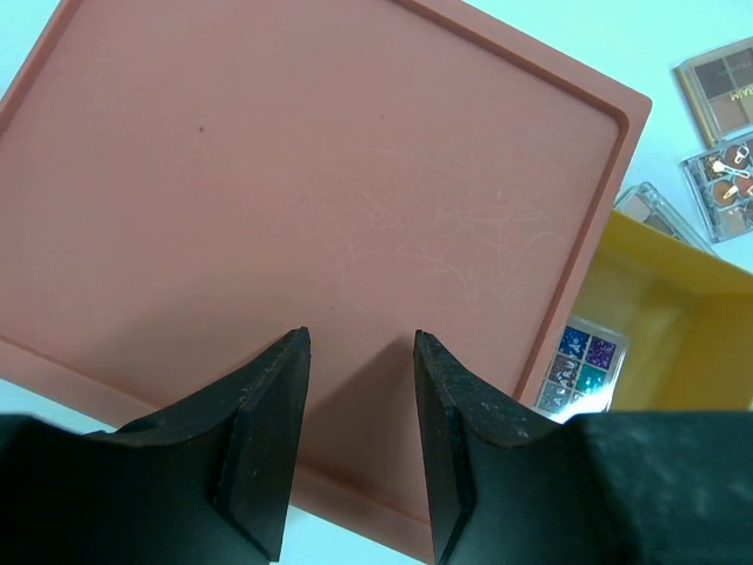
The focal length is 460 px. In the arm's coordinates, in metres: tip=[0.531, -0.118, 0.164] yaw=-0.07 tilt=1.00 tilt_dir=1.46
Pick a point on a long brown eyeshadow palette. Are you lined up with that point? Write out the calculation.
Long brown eyeshadow palette: at (718, 77)
Spot straight below the gripper: (359, 340)
Gap right in the picture ≈ 0.269 m
Gap up in the picture ≈ 0.193 m
Picture right, in the arm's axes = (cos(yaw), sin(yaw)) = (cos(-0.07), sin(-0.07)) = (0.998, -0.070)
Picture up, in the arm's axes = (-sin(yaw), cos(yaw)) = (0.070, 0.998)
Move = gap right × picture right + gap up × picture up = 0.269 × (0.998, -0.070) + 0.193 × (0.070, 0.998) = (0.282, 0.174) m
Goal = tip + move = (0.531, -0.118) + (0.282, 0.174) = (0.813, 0.056) m
Distance to move = √(0.282² + 0.174²) = 0.331 m
Lined up (within 0.02 m)? 0.331 ≥ 0.02, so no
